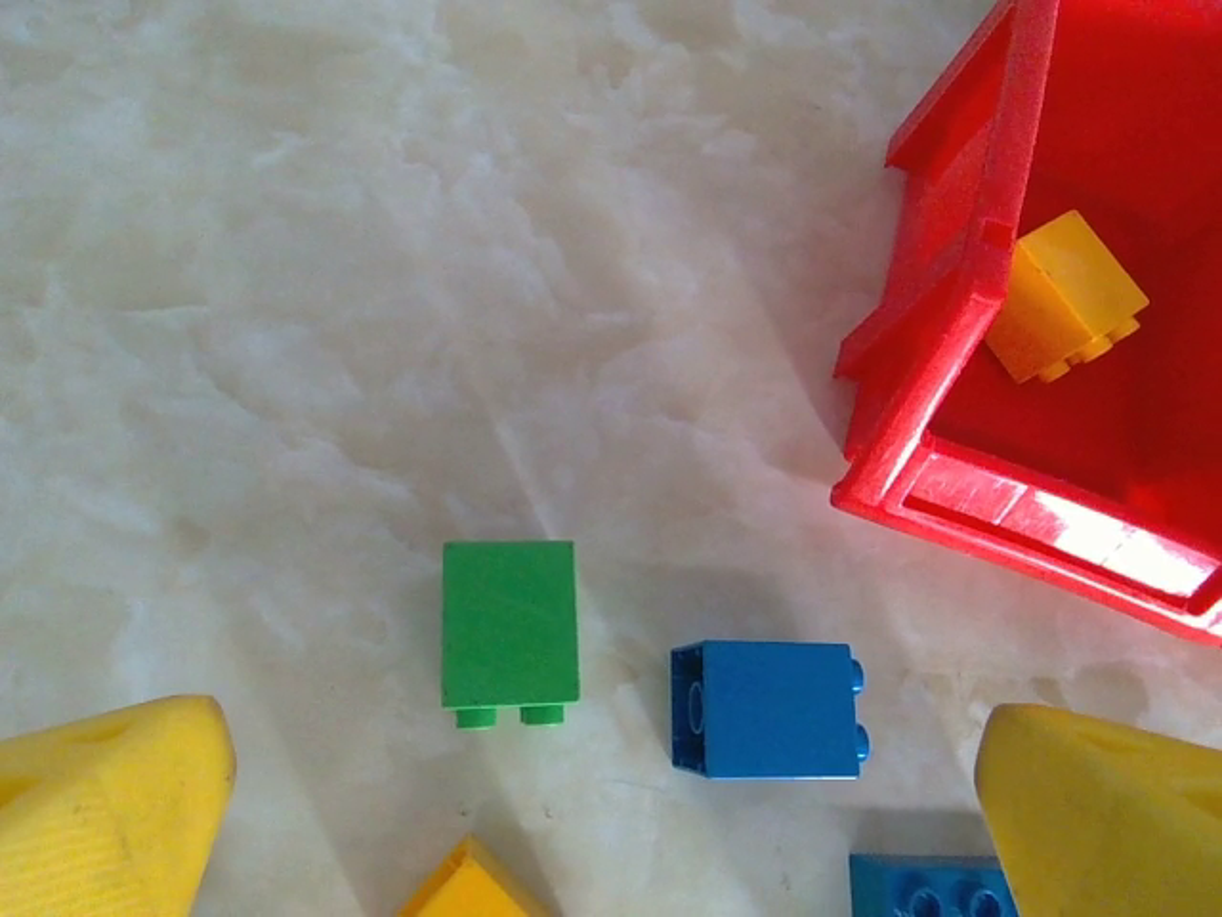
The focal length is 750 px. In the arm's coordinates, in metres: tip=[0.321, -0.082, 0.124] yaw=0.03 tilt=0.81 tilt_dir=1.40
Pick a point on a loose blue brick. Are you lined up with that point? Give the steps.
Loose blue brick: pixel (768, 709)
Where the gripper would land, going straight down: (514, 729)
Offset right in the picture ≈ 0.057 m
Offset up in the picture ≈ 0.005 m
Picture right, in the arm's axes = (cos(yaw), sin(yaw)) = (cos(0.03), sin(0.03)) = (1.000, 0.030)
Picture up, in the arm's axes = (-sin(yaw), cos(yaw)) = (-0.030, 1.000)
Move = offset right × picture right + offset up × picture up = 0.057 × (1.000, 0.030) + 0.005 × (-0.030, 1.000) = (0.057, 0.007) m
New position = tip + move = (0.321, -0.082) + (0.057, 0.007) = (0.378, -0.075) m
Distance to move = √(0.057² + 0.007²) = 0.057 m
Lined up (within 0.02 m)? 0.057 ≥ 0.02, so no
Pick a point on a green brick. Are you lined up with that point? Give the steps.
Green brick: pixel (510, 619)
Where the gripper would land, going straight down: (514, 729)
Offset right in the picture ≈ -0.005 m
Offset up in the picture ≈ 0.025 m
Picture right, in the arm's axes = (cos(yaw), sin(yaw)) = (cos(0.03), sin(0.03)) = (1.000, 0.030)
Picture up, in the arm's axes = (-sin(yaw), cos(yaw)) = (-0.030, 1.000)
Move = offset right × picture right + offset up × picture up = -0.005 × (1.000, 0.030) + 0.025 × (-0.030, 1.000) = (-0.006, 0.025) m
New position = tip + move = (0.321, -0.082) + (-0.006, 0.025) = (0.315, -0.057) m
Distance to move = √((-0.006)² + 0.025²) = 0.026 m
Lined up (within 0.02 m)? 0.026 ≥ 0.02, so no
